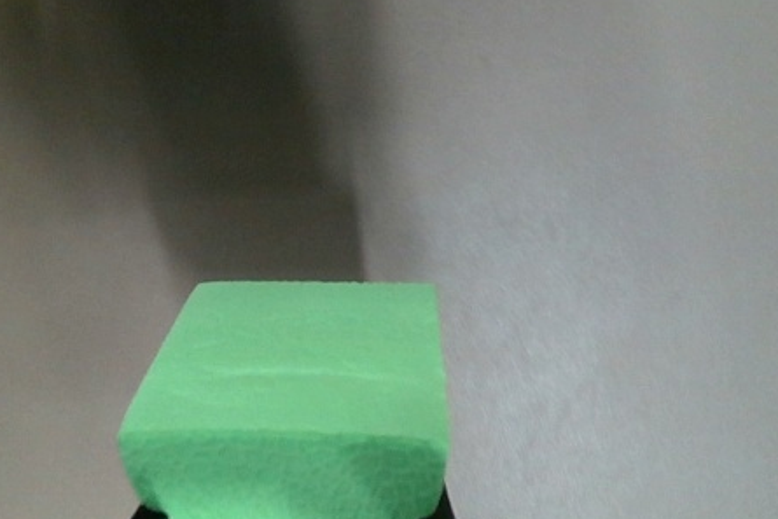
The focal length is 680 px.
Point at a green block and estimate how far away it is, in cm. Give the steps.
Pixel: (285, 423)
Endpoints: (126, 468), (444, 468)
Size in pixels = 444 − 126 = 318 px
Actual size ≈ 5.8 cm
Depth = focal length × actual size / size in pixels = 680 × 5.8 / 318 = 12.4 cm
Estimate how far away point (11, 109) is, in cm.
25.1
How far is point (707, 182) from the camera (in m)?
0.242
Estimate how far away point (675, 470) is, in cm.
26.0
